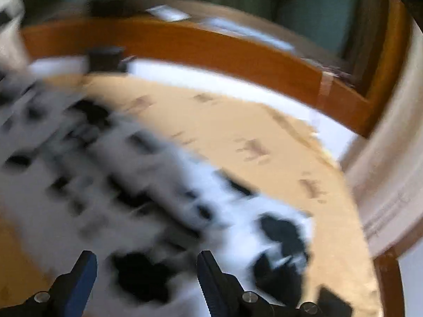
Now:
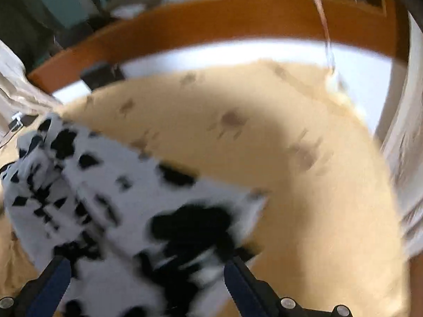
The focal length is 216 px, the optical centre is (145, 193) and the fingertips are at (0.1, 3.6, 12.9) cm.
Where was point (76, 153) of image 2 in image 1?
[118, 130]
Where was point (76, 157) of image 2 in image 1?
[120, 137]
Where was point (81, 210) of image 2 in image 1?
[142, 199]
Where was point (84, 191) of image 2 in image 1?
[153, 179]
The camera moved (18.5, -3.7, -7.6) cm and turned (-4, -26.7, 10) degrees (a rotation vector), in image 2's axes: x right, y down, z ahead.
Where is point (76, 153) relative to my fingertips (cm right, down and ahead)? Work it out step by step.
Match in image 1: (118, 130)
Lens distortion: small
With the camera's turn undone = (118, 130) rotated by (4, 26.7, -10) degrees = (209, 107)
Parallax in x = 209 - 76 = 133 px
Pixels from centre = 209 - 145 = 64 px
Depth = (focal length × move right - pixels from centre × move ahead) / parallax = (216 × 18.5 - 64 × (-7.6)) / 133 = (3996 - (-486.4)) / 133 = 4482.4 / 133 = 33.7 cm
Right of the camera ≈ -11.3 cm
Down from the camera ≈ -6.7 cm
Offset = (right, down, depth) - fingertips = (-11.3, -6.7, 33.7) - (0.1, 3.6, 12.9) = (-11.4, -10.3, 20.8) cm
Between the fingers? no
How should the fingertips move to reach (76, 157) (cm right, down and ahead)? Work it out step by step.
Match in image 1: (120, 137)
Lens distortion: small
With the camera's turn undone = (120, 137) rotated by (4, 26.7, -10) degrees = (212, 114)
Parallax in x = 212 - 76 = 136 px
Pixels from centre = 212 - 145 = 67 px
Depth = (focal length × move right - pixels from centre × move ahead) / parallax = (216 × 18.5 - 67 × (-7.6)) / 136 = (3996 - (-509.2)) / 136 = 4505.2 / 136 = 33.1 cm
Right of the camera ≈ -11.1 cm
Down from the camera ≈ -5.9 cm
Offset = (right, down, depth) - fingertips = (-11.1, -5.9, 33.1) - (0.1, 3.6, 12.9) = (-11.2, -9.5, 20.2) cm
Between the fingers? no
